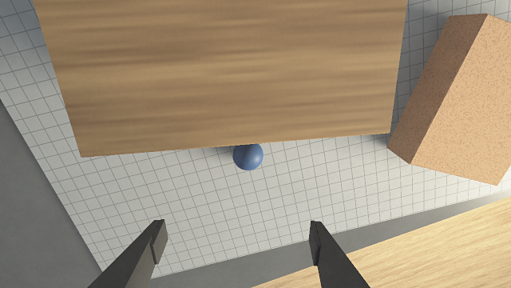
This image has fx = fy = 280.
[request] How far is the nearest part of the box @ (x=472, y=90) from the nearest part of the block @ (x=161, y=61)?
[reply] 0.09 meters.
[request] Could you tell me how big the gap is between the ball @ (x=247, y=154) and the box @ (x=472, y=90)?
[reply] 0.12 meters.
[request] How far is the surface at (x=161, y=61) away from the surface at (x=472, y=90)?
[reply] 0.22 meters.
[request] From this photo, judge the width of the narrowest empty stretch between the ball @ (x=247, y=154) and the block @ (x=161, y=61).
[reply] 0.04 meters.
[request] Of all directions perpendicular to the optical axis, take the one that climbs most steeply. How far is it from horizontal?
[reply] 22 degrees.
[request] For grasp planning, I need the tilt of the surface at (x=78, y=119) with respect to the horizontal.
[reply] 0 degrees.
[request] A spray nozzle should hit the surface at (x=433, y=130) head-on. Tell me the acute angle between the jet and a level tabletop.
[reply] 89 degrees.
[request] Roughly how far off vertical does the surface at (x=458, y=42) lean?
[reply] 0 degrees.
